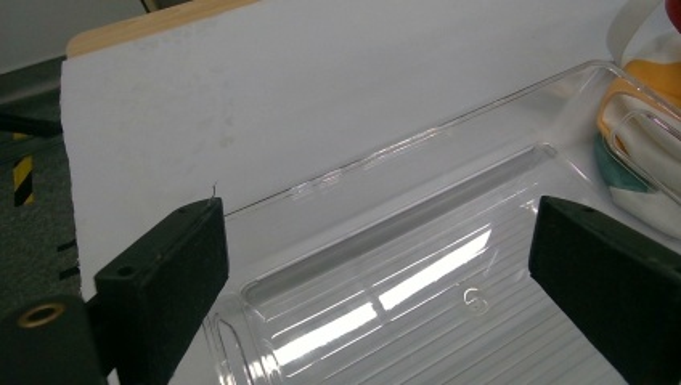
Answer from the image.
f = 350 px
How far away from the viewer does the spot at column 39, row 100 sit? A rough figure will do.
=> 118 cm
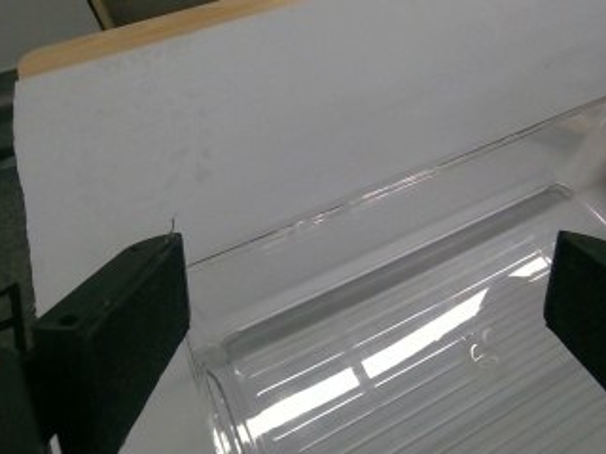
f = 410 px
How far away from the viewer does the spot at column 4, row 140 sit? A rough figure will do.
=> 120 cm
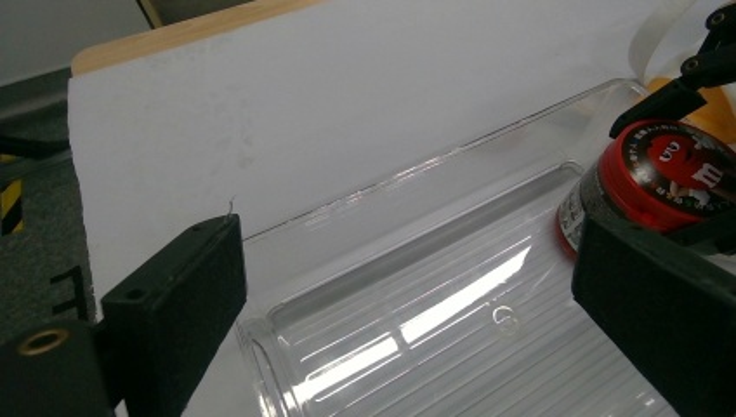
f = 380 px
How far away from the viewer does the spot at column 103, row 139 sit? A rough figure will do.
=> 31 cm
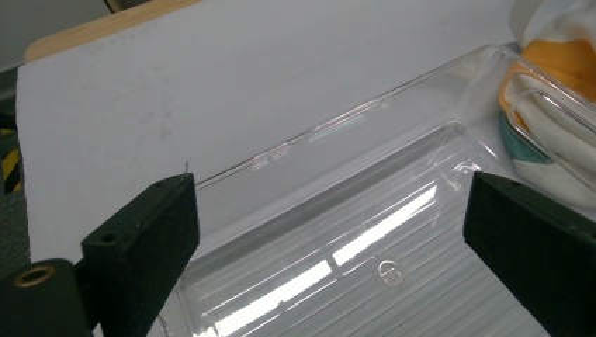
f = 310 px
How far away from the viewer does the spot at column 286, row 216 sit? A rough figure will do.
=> 22 cm
